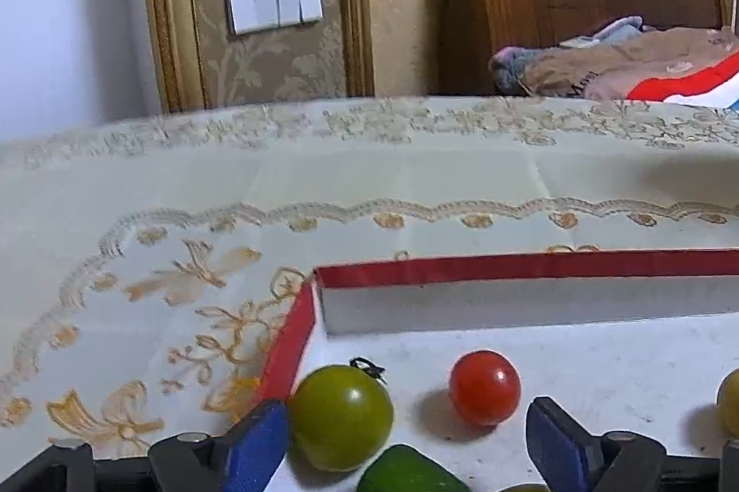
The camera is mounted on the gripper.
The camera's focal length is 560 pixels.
Q: Depth to the red-rimmed white tray, please. Give it in cm. Answer in JSON.
A: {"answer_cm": 23.2}
Q: For my lab report, what is the width of the red cherry tomato at (485,385), in cm? Answer in JSON.
A: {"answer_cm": 2.5}
Q: How far does the camera sit from the red cherry tomato at (485,385), in cm? Answer in JSON.
A: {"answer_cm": 18.9}
